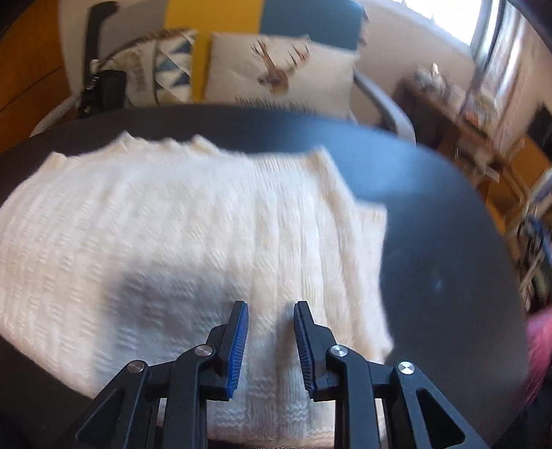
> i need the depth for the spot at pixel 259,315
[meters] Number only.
0.115
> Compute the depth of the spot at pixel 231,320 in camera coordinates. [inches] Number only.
3.7
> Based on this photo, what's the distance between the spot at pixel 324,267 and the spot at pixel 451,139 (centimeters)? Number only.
92.5
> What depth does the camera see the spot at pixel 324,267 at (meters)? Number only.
0.144
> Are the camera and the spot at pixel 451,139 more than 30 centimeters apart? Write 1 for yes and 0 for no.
1
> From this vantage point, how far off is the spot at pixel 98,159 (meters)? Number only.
0.201
